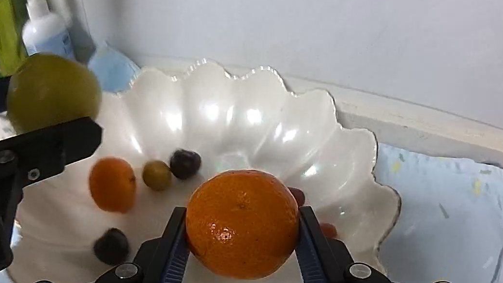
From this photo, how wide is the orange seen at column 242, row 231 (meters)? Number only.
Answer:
0.042
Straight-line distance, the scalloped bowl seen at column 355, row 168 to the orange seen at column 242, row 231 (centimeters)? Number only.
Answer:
14.8
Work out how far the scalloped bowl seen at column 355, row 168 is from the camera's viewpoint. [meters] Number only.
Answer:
0.216
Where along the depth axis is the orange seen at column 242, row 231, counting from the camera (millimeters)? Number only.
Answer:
97
